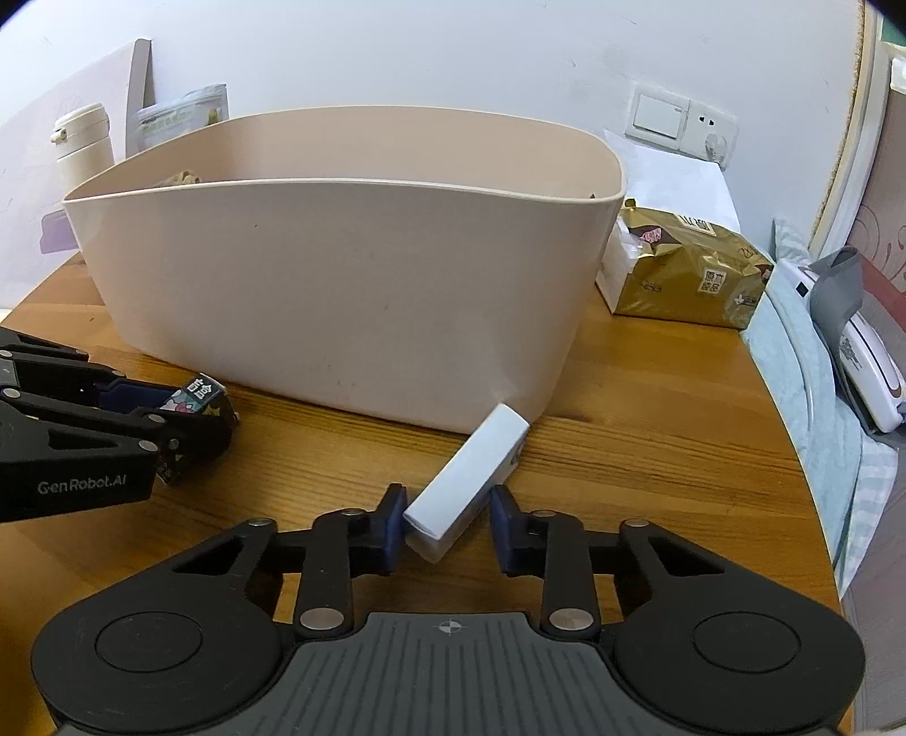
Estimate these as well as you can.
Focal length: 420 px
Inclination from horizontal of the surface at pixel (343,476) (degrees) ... 0
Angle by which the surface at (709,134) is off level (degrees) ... 84
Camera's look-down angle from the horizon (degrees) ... 42
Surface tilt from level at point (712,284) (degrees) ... 88
